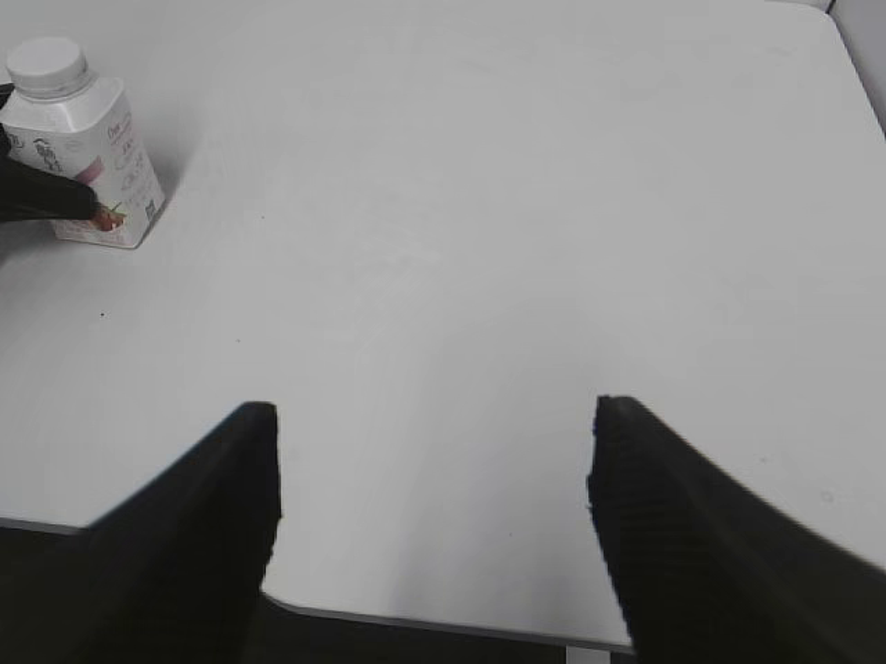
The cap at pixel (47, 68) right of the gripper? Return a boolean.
false
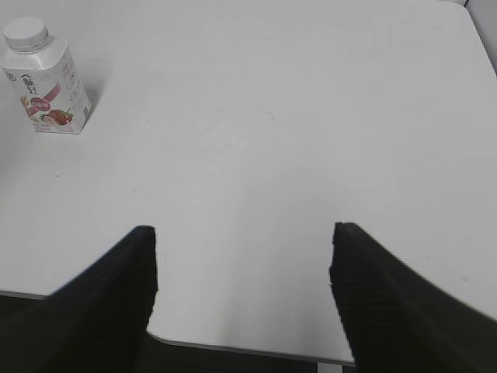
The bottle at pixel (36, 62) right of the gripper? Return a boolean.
false
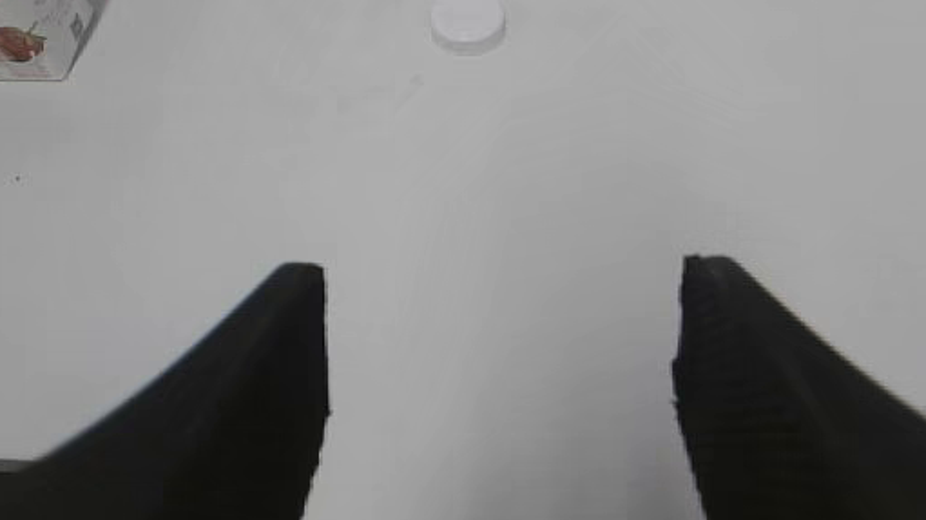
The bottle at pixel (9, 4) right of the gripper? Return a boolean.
false
